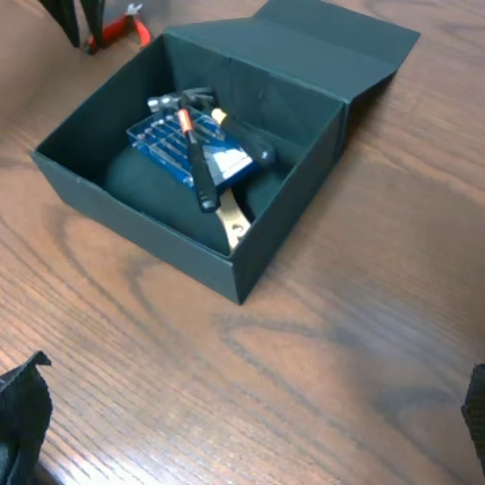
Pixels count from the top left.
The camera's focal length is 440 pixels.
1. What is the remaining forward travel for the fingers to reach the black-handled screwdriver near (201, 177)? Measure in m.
0.272
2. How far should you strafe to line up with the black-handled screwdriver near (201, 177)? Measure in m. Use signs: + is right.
-0.044
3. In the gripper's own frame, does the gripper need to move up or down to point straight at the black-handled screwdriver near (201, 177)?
down
